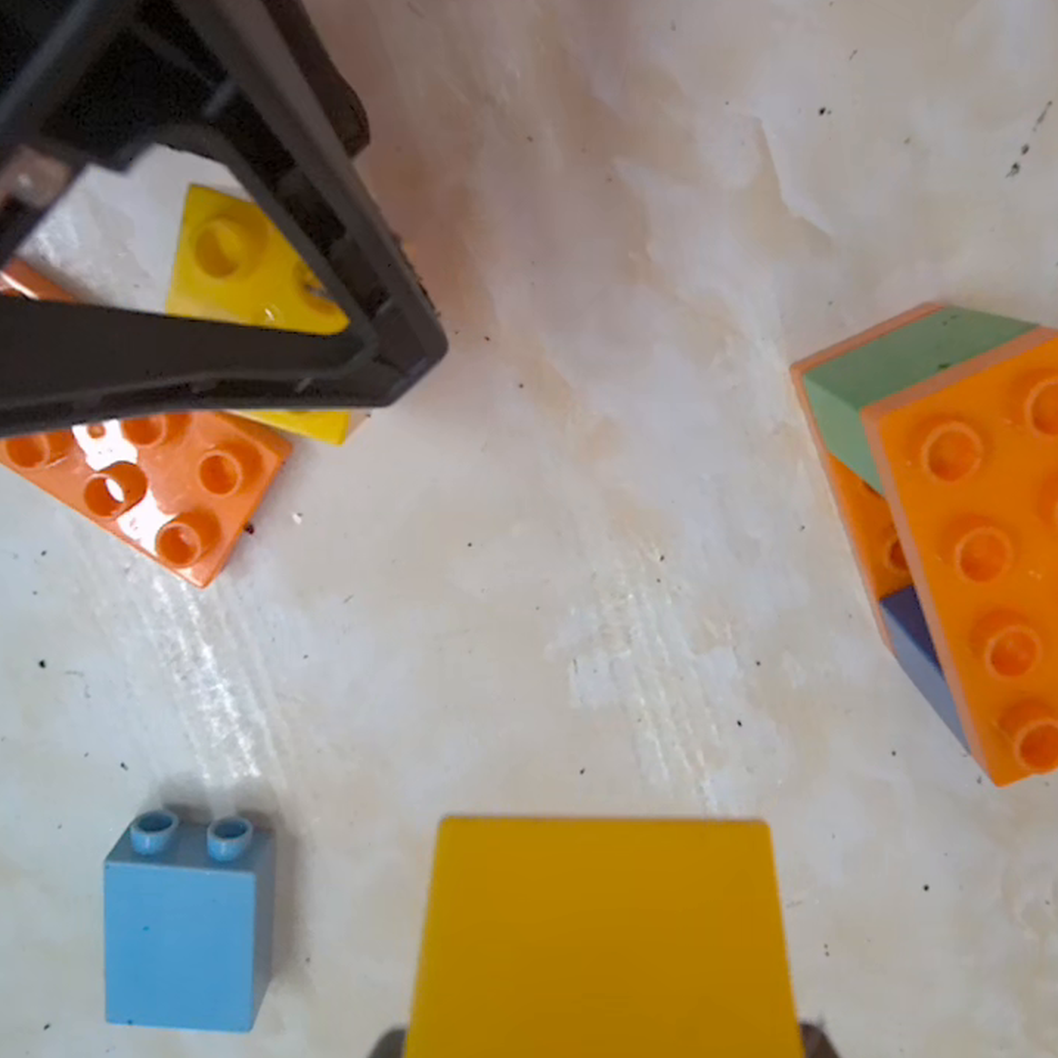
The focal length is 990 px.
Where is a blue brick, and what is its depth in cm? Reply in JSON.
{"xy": [183, 903], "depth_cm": 21.2}
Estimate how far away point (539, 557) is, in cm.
21.4
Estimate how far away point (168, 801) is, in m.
0.22
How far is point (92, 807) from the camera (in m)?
0.22
